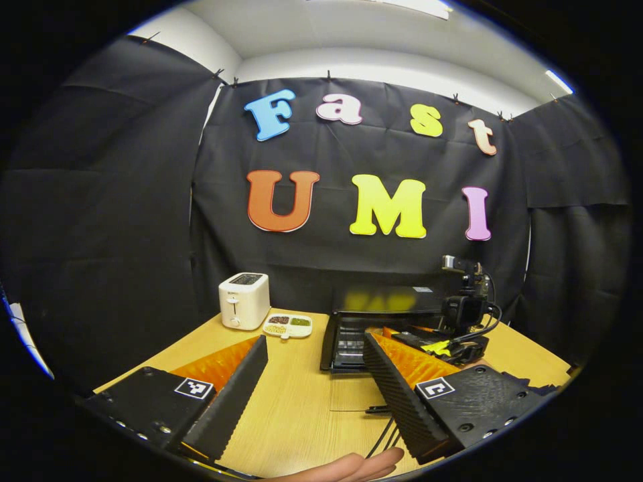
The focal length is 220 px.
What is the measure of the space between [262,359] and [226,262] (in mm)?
775

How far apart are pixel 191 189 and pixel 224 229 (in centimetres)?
23.7

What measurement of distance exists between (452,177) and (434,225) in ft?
0.977

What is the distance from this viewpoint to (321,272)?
0.806 metres

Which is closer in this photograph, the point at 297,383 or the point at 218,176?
the point at 297,383

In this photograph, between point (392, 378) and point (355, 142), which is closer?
point (392, 378)

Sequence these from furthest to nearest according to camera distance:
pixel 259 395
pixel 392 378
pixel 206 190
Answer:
pixel 206 190 > pixel 259 395 > pixel 392 378

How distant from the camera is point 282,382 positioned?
322 mm

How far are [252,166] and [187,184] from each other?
0.281 m

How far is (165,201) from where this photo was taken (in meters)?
0.609

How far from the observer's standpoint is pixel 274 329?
1.712ft

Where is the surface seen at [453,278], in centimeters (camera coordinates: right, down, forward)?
(56.5, 17.9, 77.5)

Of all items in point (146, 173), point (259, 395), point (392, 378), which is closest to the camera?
point (392, 378)

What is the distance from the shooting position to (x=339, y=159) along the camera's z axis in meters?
0.834

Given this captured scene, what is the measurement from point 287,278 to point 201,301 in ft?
1.330

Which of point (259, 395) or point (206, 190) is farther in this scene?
point (206, 190)

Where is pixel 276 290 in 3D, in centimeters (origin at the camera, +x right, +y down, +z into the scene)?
(-18.0, 22.2, 81.7)

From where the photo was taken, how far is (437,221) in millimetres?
815

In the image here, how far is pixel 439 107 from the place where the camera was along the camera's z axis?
31.79 inches

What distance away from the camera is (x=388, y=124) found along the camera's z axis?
2.715 feet

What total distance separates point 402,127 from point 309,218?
26.16 inches

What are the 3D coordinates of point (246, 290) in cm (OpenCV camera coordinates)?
(-19.4, 14.5, 51.3)

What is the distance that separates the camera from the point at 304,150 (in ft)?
2.753
